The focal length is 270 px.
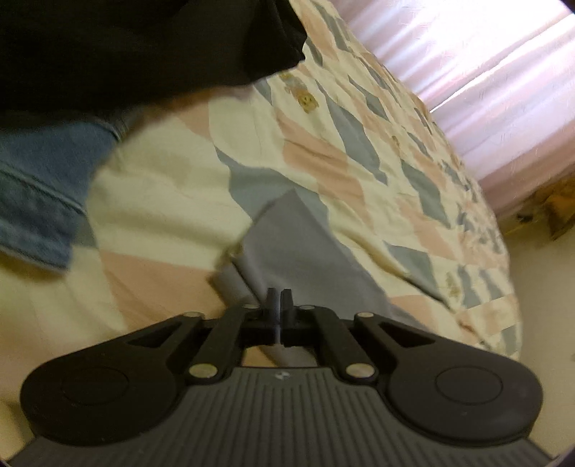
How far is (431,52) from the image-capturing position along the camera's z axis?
1245mm

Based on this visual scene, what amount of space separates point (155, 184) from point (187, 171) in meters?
0.030

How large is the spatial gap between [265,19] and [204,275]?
0.227 meters

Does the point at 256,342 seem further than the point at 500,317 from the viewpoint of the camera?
No

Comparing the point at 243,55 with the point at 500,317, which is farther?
the point at 500,317

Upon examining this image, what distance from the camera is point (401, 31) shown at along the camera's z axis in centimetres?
123.1

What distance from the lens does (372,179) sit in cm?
43.3

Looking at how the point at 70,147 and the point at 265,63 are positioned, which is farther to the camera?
the point at 265,63

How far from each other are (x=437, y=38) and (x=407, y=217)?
1.538 metres

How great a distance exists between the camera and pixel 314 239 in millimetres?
233

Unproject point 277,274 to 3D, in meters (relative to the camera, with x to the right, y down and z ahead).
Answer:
(-0.004, 0.033, 0.201)

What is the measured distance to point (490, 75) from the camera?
1131 mm

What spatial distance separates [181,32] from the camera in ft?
0.412

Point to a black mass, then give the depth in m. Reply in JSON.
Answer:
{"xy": [126, 47], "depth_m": 0.097}

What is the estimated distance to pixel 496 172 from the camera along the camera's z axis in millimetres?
1578

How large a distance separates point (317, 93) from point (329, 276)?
312 millimetres

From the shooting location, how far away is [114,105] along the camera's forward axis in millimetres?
117

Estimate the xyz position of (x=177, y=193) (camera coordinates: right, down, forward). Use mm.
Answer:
(-75, -26, 183)
